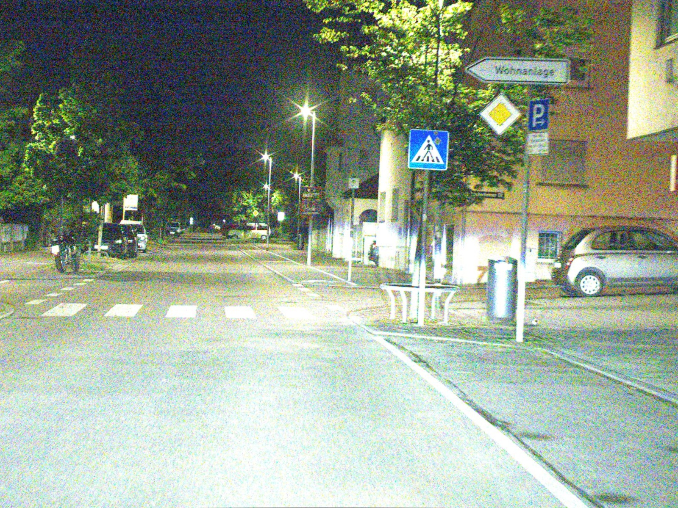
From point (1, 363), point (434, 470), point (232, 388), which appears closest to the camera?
point (434, 470)

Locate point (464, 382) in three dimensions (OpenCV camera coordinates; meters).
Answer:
(1.27, 1.29, 14.71)

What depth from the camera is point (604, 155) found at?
39256mm

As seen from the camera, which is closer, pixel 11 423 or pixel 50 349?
pixel 11 423

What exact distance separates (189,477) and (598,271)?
75.6ft

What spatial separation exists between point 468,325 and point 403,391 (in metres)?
9.05

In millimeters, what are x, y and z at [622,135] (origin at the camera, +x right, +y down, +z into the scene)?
(7642, -3170, 39275)

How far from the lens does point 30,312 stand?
958 inches

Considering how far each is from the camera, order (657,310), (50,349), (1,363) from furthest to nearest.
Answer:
(657,310), (50,349), (1,363)

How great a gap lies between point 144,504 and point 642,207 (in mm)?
32802

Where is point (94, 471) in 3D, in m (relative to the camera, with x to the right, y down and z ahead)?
(-1.51, 1.34, 8.93)

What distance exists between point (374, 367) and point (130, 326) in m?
6.48

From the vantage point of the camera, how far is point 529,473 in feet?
30.4

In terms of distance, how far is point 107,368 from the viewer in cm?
1515

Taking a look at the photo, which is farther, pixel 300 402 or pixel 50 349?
pixel 50 349

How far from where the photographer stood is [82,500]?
8.00 meters

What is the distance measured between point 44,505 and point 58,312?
1649 centimetres

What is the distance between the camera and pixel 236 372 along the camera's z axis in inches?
593

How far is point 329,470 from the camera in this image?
9.12 meters

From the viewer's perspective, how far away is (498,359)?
689 inches

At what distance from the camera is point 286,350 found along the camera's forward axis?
17.8 m

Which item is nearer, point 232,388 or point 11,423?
point 11,423

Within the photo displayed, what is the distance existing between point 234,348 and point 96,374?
3.50 metres
